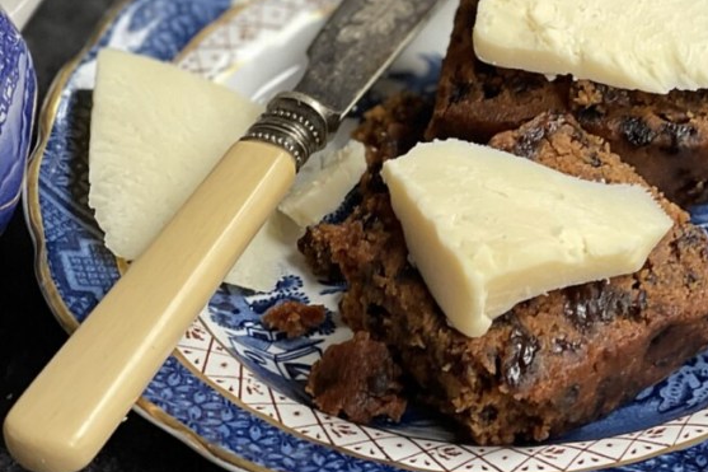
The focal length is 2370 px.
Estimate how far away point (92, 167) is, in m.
0.455
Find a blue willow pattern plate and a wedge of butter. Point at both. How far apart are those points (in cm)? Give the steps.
Blue willow pattern plate: pixel (684, 434), depth ≈ 41.6 cm
Wedge of butter: pixel (511, 228), depth ≈ 41.6 cm
Offset across the image ≈ 4.7 cm
Depth offset = 41.6 - 41.6 = 0.0 cm
Straight-line distance = √(offset across the image² + depth offset²) = √(4.7² + 0.0²) = 4.7 cm
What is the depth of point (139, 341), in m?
0.401
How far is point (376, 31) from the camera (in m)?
0.489
